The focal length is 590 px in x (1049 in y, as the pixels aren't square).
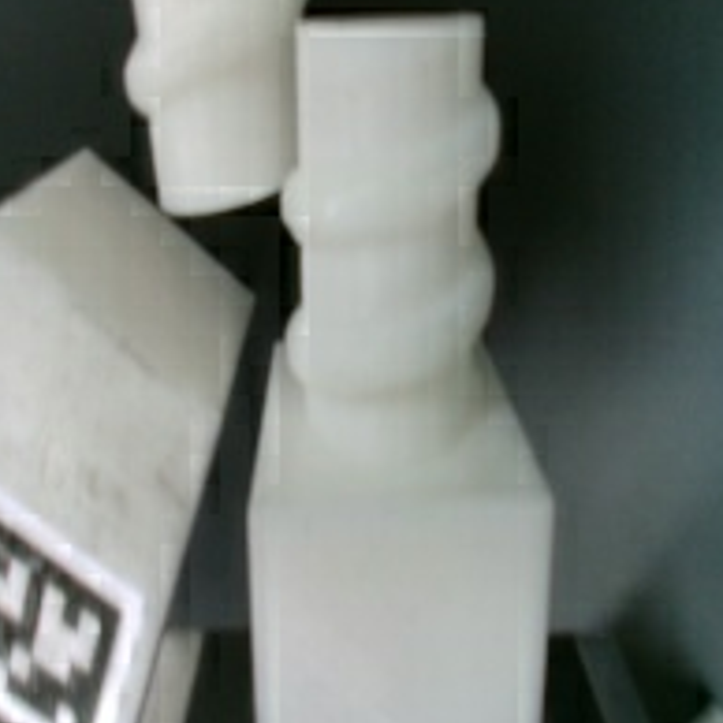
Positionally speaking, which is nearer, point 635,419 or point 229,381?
point 229,381

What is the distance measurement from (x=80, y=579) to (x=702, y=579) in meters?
0.11

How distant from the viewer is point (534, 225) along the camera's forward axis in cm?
9.8

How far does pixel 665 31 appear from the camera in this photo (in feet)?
0.30

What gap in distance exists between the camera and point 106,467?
0.07m

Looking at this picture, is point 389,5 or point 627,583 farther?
point 627,583

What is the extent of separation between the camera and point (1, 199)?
0.10 m

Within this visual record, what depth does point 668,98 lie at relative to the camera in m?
0.09

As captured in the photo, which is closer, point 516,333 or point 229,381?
point 229,381

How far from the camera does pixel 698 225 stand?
9.8cm

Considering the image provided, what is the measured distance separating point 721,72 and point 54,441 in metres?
0.10

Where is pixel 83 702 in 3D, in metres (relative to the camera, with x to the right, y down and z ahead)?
(-0.039, 0.027, 0.081)

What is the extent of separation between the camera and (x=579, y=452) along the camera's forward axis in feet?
0.35

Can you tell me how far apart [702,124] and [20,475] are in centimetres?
10.4

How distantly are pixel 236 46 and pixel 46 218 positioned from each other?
0.03 metres

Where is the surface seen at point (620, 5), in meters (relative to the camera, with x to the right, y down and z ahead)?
(0.040, -0.031, 0.091)

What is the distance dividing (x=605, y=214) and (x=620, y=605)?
0.04m

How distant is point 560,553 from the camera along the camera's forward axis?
0.361 feet

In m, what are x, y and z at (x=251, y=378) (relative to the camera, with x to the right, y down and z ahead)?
(-0.019, 0.002, 0.103)

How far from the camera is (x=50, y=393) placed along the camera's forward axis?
7.2 centimetres

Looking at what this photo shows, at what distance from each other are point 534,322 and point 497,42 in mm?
27
